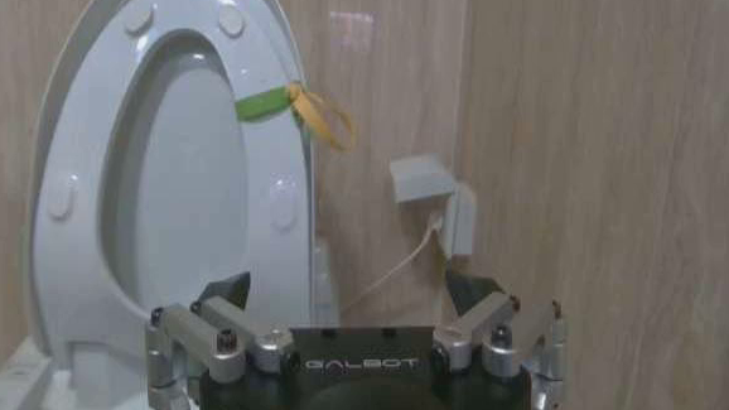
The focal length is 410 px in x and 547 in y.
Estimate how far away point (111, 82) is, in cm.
55.7
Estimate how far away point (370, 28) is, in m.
0.865
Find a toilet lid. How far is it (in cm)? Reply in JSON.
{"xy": [163, 196], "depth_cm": 60.7}
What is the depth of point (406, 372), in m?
0.136
